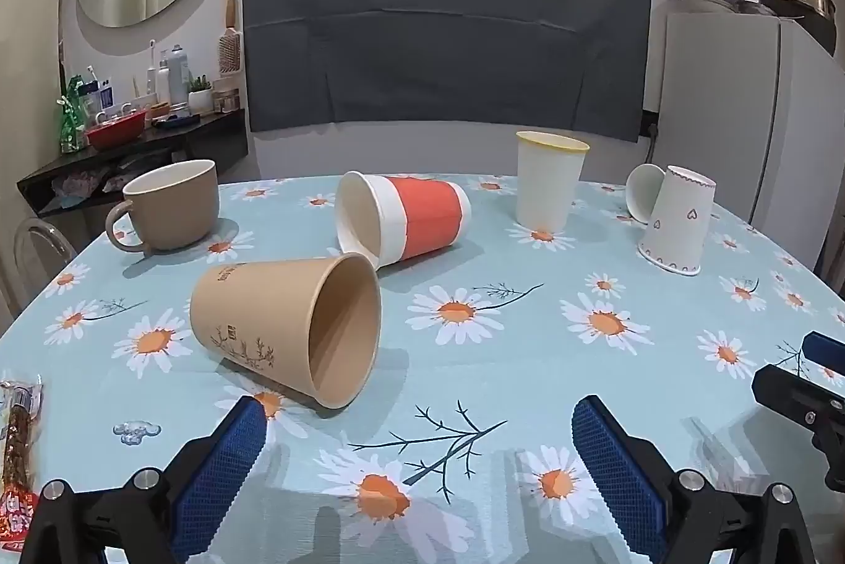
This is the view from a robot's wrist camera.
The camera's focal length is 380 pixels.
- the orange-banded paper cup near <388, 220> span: 10.3 cm
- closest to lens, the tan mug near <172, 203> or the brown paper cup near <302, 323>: the brown paper cup
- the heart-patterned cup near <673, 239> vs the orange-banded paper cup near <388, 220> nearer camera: the orange-banded paper cup
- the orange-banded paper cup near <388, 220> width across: 6.1 cm
